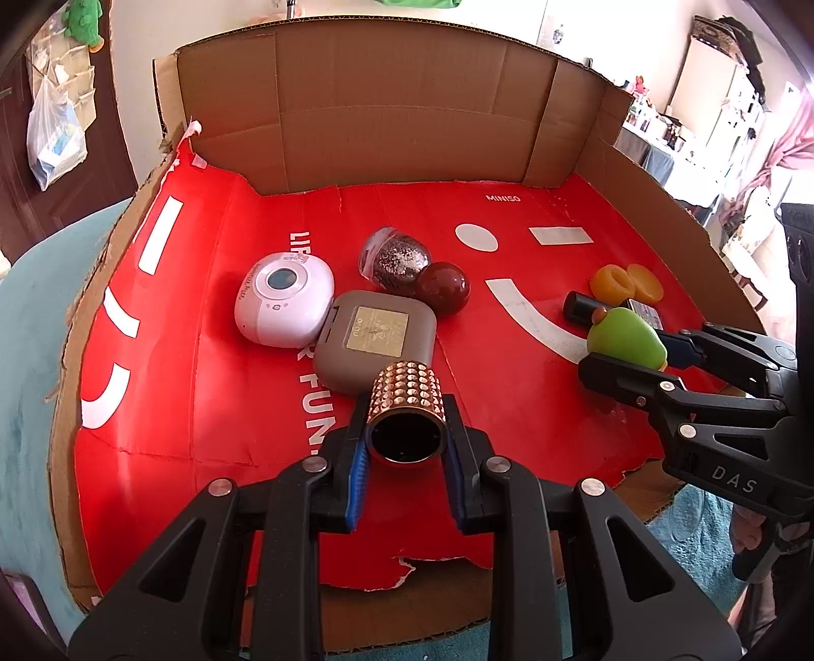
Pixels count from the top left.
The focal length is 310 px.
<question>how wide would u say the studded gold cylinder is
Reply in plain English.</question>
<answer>Maybe 2.5 cm.</answer>
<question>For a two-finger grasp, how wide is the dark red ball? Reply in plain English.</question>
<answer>Maybe 2.7 cm.</answer>
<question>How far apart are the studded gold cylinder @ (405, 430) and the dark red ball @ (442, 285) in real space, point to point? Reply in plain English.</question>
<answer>It's about 7.1 cm.</answer>
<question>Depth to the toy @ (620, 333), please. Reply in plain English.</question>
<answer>Approximately 12.3 cm.</answer>
